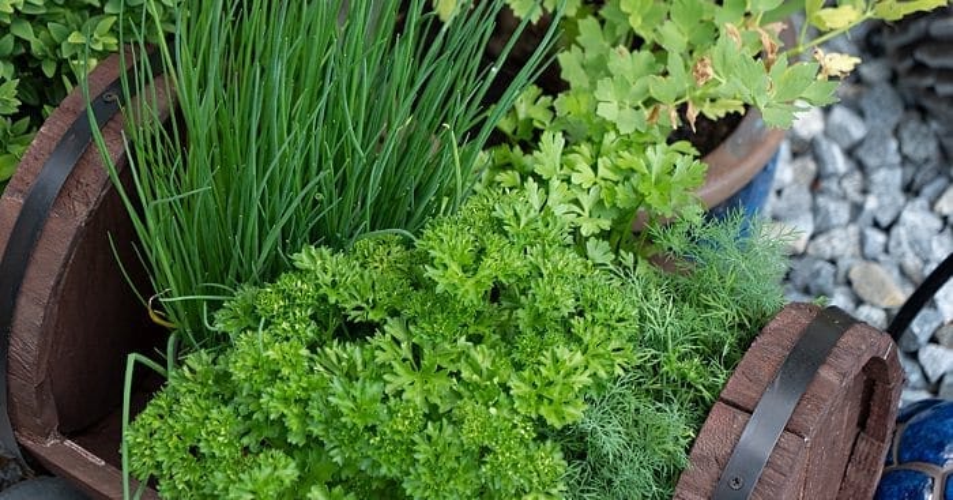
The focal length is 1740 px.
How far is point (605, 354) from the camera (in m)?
0.922
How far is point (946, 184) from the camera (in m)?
1.454
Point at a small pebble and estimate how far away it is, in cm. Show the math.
Pixel: (876, 285)
Edge pixels: (852, 269), (901, 304)
Apparent span = sqrt((901 - 852)^2 + (304 - 269)^2) = 60 px
True span: about 4.8 cm
Depth = focal length * true span / apparent span = 1740 * 4.8 / 60 = 139.2 cm
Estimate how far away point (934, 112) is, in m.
1.483
